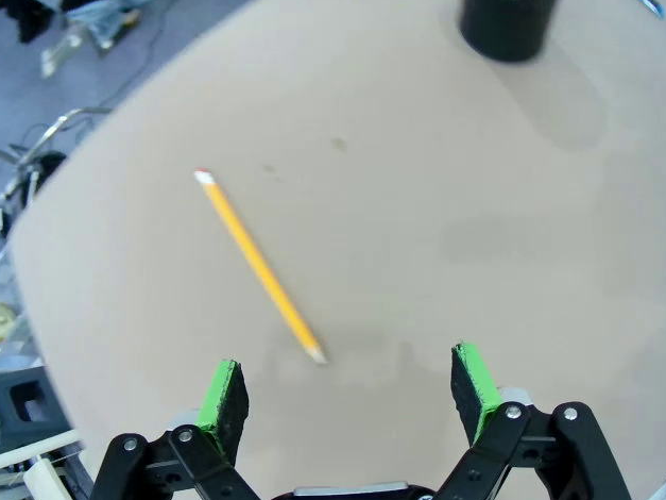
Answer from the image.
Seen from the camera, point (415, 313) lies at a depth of 0.260 m.
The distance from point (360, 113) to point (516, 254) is 0.159 m.
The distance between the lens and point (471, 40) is 0.276 m.
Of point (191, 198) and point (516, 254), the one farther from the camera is point (191, 198).
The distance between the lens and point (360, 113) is 0.289 m.
